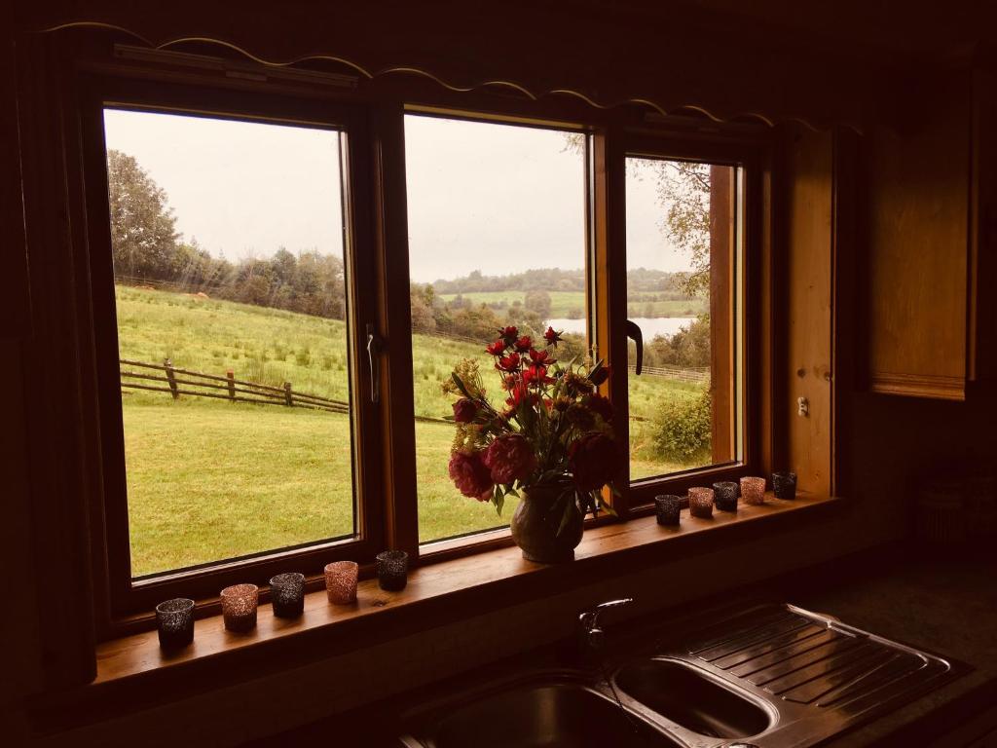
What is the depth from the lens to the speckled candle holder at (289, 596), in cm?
148.9
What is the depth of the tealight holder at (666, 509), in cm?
203.1
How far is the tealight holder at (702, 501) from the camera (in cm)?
211.1
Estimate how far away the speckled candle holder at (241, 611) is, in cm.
143.4
